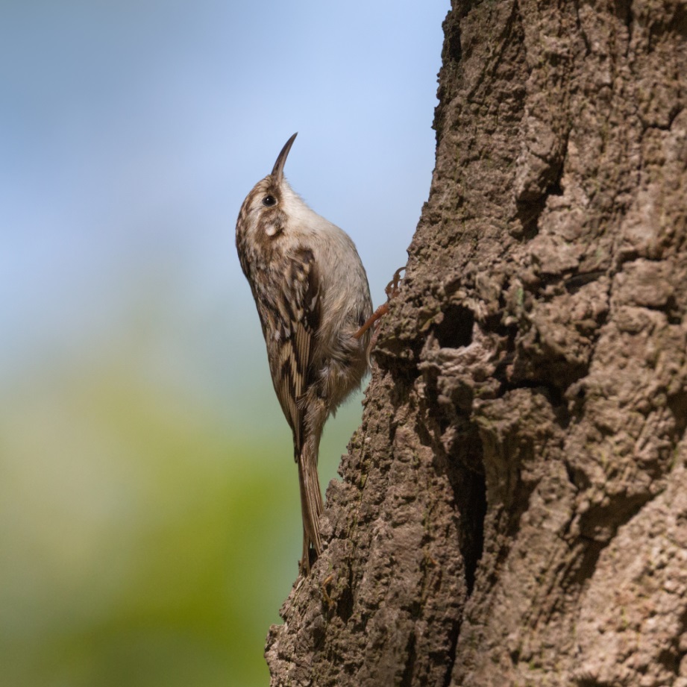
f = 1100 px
<question>What's the span of the bird near (304, 320) along its longest direction?
A. 8 inches B. 5 inches</question>
<answer>B</answer>
